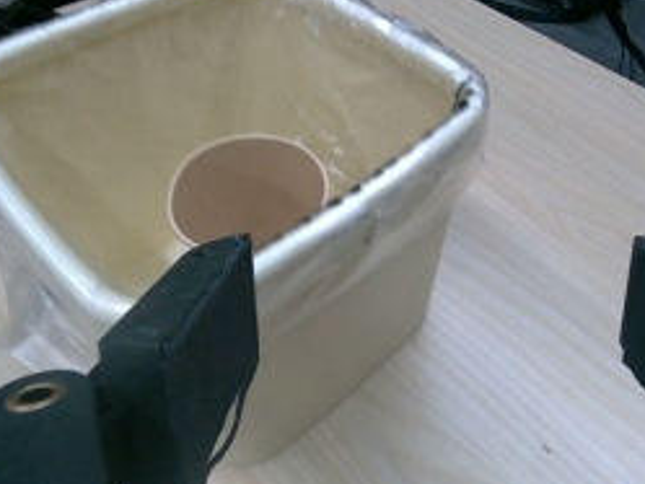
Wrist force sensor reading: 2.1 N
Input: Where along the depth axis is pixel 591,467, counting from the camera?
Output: around 253 millimetres
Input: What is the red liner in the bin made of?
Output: It's clear, not red; it looks like plastic.
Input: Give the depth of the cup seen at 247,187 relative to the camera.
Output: around 284 millimetres
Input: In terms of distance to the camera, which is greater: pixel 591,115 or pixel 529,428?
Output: pixel 591,115
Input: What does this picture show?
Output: A brown cup-like object sits inside a plastic-lined bin on a light wood-grain surface, with dark gripper fingers at the edges of the view.
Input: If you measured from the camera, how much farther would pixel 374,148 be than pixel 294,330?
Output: around 78 millimetres
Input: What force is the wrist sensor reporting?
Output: The wrist sensor is reporting 2.1 N.
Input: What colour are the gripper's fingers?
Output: The gripper's fingers are black.
